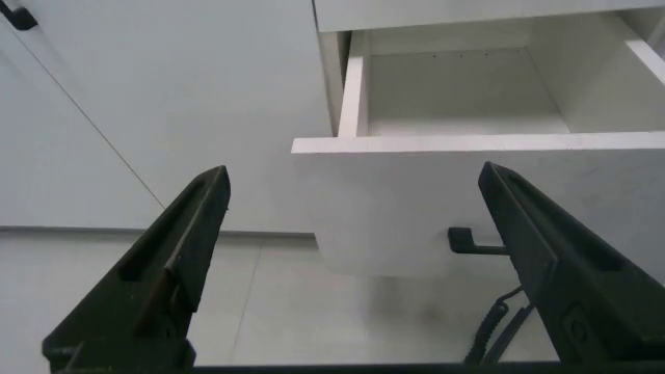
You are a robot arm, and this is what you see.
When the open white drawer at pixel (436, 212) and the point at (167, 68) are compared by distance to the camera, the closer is the open white drawer at pixel (436, 212).
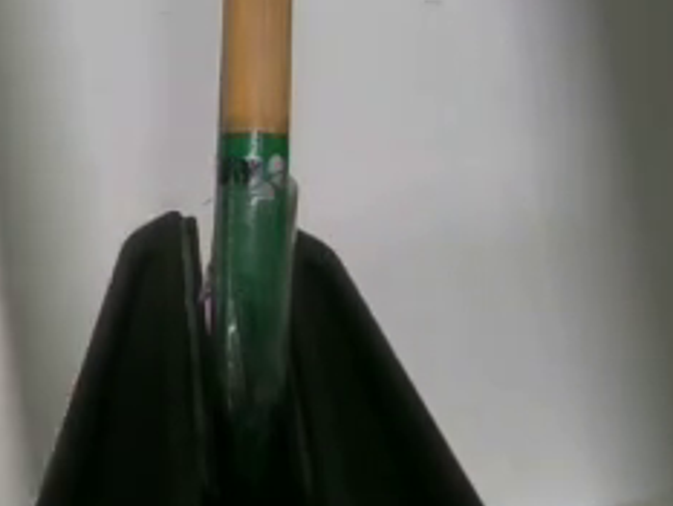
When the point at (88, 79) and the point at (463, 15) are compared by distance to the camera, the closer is the point at (88, 79).
